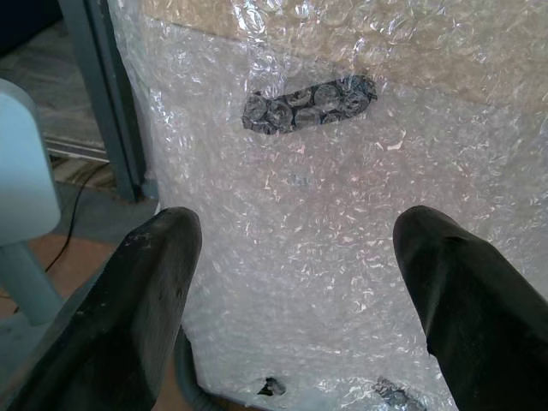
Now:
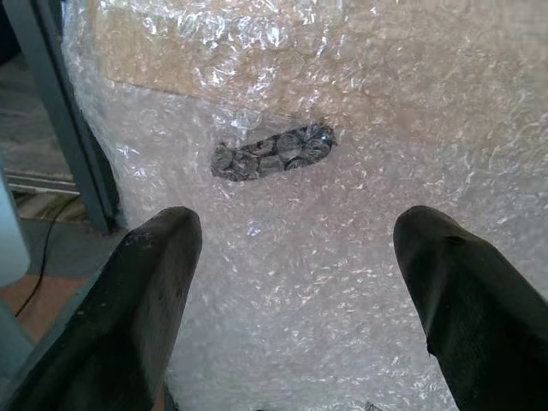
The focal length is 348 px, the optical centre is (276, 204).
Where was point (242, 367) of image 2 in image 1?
[257, 332]
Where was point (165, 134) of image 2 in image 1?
[199, 80]
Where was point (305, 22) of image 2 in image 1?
out of view
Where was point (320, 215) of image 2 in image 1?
[352, 174]
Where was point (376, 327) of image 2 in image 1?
[398, 302]
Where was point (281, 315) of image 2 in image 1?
[301, 281]
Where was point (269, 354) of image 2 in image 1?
[285, 322]
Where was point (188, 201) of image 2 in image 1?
[217, 154]
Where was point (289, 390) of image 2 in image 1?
[303, 359]
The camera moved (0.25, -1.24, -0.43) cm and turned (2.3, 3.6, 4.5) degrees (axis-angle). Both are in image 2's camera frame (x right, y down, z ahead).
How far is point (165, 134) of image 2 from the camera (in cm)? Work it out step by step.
Same point in image 1: (199, 80)
Lens distortion: small
With the camera's turn undone = (199, 80) rotated by (-2.3, -3.6, -4.5) degrees = (168, 101)
Parallax in y = 101 − 134 = -33 px
Pixels from centre = 101 − 204 = -103 px
Depth = (focal length × move down − pixels from centre × move ahead) / parallax = (348 × (-1.24) − (-103) × (-0.43)) / (-33) = (-431.52 − 44.29) / (-33) = -475.81 / (-33) = 14.4 cm
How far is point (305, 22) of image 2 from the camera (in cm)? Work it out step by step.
Same point in image 1: out of view, so can't triangulate
Estimated depth ≈ 11.8 cm
